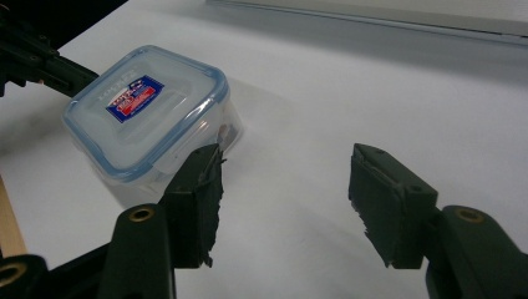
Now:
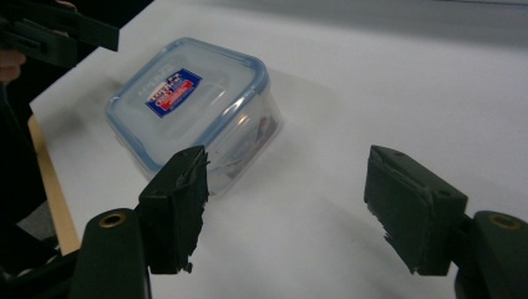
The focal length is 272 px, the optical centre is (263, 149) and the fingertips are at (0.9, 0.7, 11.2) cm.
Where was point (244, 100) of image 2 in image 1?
[204, 107]
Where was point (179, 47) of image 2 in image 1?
[143, 55]
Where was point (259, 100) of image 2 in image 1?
[219, 108]
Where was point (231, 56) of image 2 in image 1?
[193, 66]
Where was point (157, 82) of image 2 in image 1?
[119, 88]
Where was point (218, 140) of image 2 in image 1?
[178, 145]
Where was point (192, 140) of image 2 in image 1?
[152, 145]
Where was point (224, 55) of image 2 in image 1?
[186, 64]
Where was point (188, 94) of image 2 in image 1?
[150, 100]
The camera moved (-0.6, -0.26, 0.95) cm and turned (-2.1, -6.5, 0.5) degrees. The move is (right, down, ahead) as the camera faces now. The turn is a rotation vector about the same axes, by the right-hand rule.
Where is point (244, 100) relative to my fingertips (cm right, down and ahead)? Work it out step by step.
In image 1: (204, 107)
Lens distortion: small
Without the rotation = (204, 107) rotated by (2.1, 6.5, -0.5) degrees = (235, 98)
Parallax in x = 235 − 244 = -9 px, too small to triangulate
Depth ≈ 15.2 cm
Right of the camera = (x − centre x) × depth ÷ focal length = (244 − 263) × 15.2 ÷ 272 = -1.1 cm
Down from the camera = (y − centre y) × depth ÷ focal length = (100 − 149) × 15.2 ÷ 272 = -2.7 cm
Offset = (right, down, depth) − fingertips = (-1.1, -2.7, 15.2) − (0.9, 0.7, 11.2) = (-2.0, -3.4, 4.0) cm
Would the fingertips close on that exact spot? no
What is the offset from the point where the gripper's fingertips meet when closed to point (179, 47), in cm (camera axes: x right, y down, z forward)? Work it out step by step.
In image 1: (143, 55)
Lens distortion: small
Without the rotation = (143, 55) rotated by (2.1, 6.5, -0.5) degrees = (176, 49)
Parallax in x = 176 − 179 = -3 px, too small to triangulate
Depth ≈ 21.7 cm
Right of the camera = (x − centre x) × depth ÷ focal length = (179 − 263) × 21.7 ÷ 272 = -6.7 cm
Down from the camera = (y − centre y) × depth ÷ focal length = (47 − 149) × 21.7 ÷ 272 = -8.1 cm
Offset = (right, down, depth) − fingertips = (-6.7, -8.1, 21.7) − (0.9, 0.7, 11.2) = (-7.6, -8.8, 10.5) cm
Would the fingertips close on that exact spot? no
